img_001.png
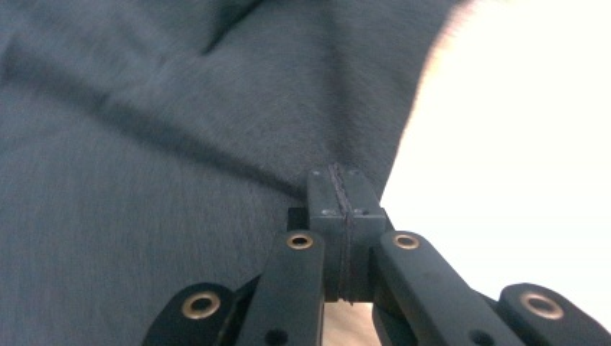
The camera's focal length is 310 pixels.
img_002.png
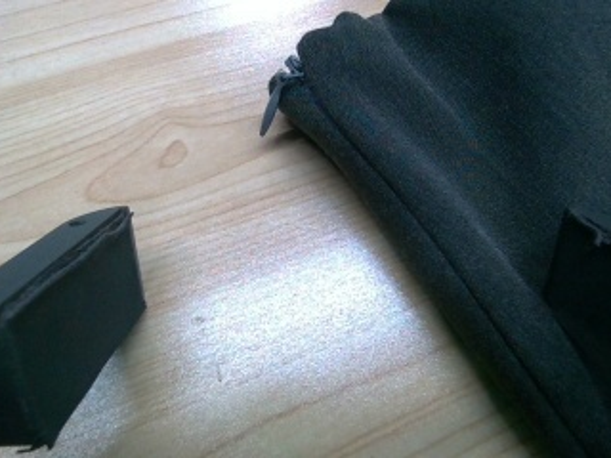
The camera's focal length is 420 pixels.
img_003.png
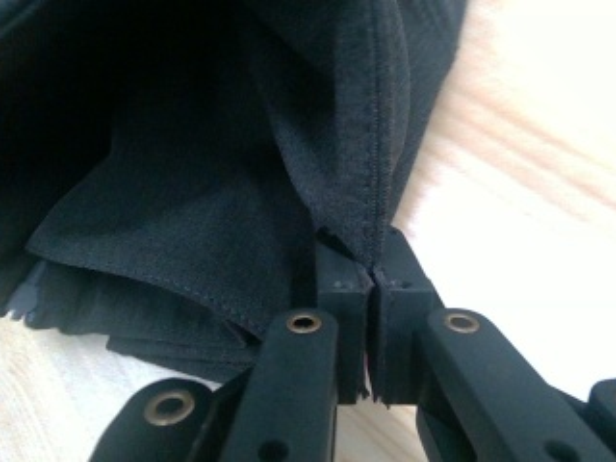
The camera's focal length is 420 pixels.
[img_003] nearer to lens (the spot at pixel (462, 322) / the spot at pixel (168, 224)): spot at pixel (462, 322)
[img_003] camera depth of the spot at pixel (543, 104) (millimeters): 159
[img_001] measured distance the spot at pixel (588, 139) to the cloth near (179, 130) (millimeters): 158
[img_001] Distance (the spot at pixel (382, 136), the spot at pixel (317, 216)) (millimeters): 48
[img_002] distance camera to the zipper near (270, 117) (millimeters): 108
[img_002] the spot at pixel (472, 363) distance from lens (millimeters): 90
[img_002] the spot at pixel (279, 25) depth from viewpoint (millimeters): 133
